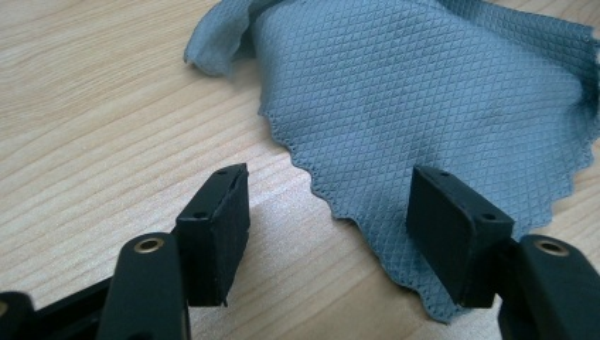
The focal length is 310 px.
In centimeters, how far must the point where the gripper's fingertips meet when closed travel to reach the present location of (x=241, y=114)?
5.2

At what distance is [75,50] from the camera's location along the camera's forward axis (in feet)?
0.51

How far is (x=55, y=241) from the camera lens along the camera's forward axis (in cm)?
10.4

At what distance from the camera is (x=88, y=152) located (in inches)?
4.84

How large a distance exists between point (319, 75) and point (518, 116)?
7.7 centimetres

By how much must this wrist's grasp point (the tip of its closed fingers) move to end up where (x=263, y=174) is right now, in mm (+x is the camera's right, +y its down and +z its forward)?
(-23, -6, 5)

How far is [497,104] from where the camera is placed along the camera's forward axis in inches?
4.77

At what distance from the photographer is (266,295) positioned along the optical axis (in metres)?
0.10

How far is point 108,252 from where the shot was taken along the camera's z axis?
102 mm

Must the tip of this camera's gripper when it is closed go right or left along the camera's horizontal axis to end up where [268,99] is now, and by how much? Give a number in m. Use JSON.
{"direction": "left", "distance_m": 0.021}

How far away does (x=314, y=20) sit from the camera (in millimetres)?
124

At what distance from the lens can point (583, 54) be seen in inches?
5.11

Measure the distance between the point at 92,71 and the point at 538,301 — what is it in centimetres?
18.3

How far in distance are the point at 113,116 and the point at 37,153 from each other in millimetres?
31

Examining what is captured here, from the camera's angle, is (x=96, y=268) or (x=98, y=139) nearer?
(x=96, y=268)

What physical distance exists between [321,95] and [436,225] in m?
0.06

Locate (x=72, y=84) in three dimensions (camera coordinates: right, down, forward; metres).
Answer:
(-0.106, -0.040, 0.142)

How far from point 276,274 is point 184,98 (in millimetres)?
88

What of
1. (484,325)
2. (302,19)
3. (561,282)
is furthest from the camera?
(302,19)

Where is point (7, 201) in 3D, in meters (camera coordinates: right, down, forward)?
(-0.107, 0.012, 0.112)

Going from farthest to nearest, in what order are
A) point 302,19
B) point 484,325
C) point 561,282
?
point 302,19, point 484,325, point 561,282

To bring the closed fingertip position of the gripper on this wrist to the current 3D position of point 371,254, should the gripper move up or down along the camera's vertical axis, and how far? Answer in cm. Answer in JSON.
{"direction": "down", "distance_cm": 2.1}

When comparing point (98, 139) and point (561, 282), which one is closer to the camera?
point (561, 282)

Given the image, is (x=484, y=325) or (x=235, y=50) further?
(x=235, y=50)

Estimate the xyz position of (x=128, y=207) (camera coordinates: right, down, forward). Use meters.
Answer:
(-0.062, 0.013, 0.111)

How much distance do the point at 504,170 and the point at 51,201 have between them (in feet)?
0.53

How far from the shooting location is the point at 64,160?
121 mm
